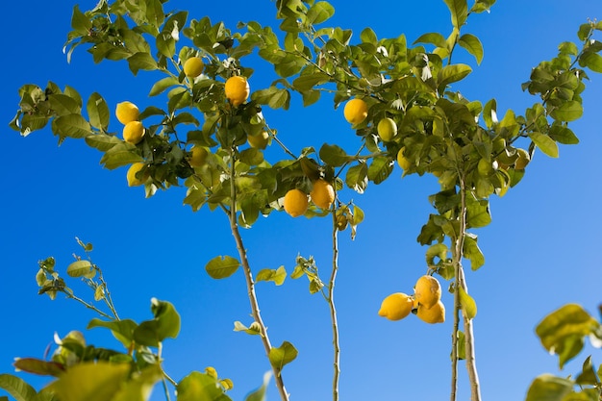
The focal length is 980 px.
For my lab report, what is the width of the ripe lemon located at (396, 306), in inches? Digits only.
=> 2.4
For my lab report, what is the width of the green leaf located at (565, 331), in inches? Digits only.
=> 2.4
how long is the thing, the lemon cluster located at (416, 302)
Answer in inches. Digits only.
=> 5.6
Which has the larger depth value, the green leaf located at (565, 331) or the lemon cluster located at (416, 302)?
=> lemon cluster
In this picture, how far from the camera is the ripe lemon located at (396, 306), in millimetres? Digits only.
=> 2232
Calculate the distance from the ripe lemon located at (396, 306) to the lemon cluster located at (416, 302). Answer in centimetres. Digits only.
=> 4.8
